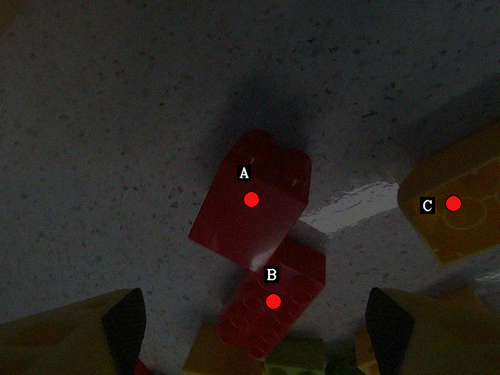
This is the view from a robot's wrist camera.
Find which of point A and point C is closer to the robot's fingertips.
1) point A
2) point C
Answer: 1
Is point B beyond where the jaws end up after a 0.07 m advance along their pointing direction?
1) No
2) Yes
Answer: 1
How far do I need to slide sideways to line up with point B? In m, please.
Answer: Right by 0.009 m.
